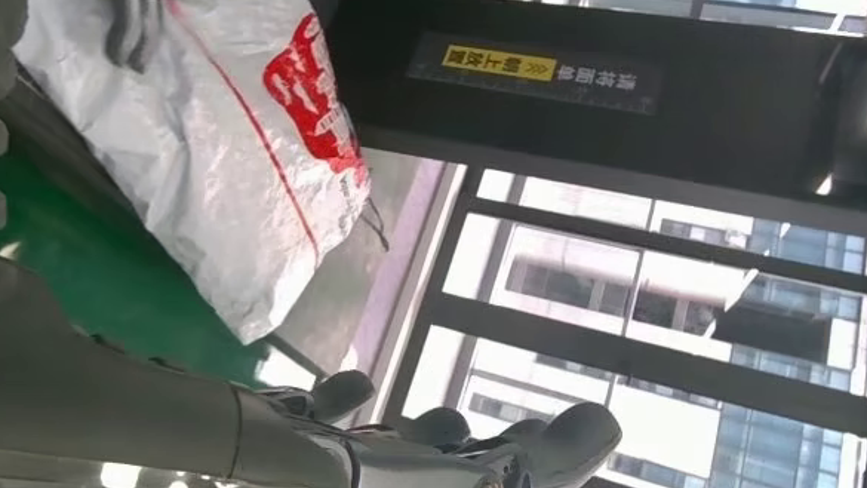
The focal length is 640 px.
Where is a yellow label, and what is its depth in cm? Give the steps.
Pixel: (464, 57)
Edges: (445, 55), (555, 71)
Size in the image = √((555 - 445)² + (71 - 55)²) = 111 px
Physical size ≈ 9.1 cm
Depth = focal length · physical size / size in the image = 640 · 9.1 / 111 = 52.5 cm
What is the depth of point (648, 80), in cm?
48.3
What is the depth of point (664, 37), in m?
0.495
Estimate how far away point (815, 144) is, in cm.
43.6
